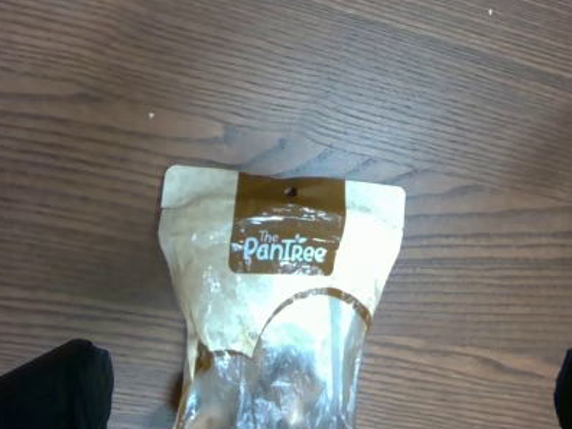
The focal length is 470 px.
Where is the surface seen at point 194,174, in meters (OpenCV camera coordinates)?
(-0.056, -0.025, 0.297)

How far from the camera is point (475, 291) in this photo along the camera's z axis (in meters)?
0.335

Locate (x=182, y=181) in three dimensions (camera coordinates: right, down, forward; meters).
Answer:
(-0.062, -0.021, 0.294)

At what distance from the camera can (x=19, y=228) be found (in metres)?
0.292

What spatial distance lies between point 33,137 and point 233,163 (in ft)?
0.380

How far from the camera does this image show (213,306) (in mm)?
279

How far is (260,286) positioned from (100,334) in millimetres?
106

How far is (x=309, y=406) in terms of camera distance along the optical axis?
0.968 ft

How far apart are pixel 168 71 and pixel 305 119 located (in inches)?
3.52

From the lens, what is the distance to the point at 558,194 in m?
0.336

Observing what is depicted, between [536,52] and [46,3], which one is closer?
[46,3]

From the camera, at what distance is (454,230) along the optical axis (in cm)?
32.8

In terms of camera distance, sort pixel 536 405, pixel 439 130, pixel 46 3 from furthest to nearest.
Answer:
pixel 536 405 → pixel 439 130 → pixel 46 3

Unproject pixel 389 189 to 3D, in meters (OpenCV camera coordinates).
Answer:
(0.070, -0.017, 0.312)

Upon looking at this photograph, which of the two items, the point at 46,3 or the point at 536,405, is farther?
the point at 536,405

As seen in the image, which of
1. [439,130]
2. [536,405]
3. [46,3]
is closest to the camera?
[46,3]

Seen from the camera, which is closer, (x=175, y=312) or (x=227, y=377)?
(x=227, y=377)

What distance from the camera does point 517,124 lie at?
32.5 centimetres

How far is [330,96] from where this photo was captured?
0.307 meters

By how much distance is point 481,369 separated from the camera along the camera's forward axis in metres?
0.343

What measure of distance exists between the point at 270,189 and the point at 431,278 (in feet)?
0.437

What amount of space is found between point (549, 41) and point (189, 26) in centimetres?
25.3

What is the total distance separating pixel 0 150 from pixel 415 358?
0.298 metres
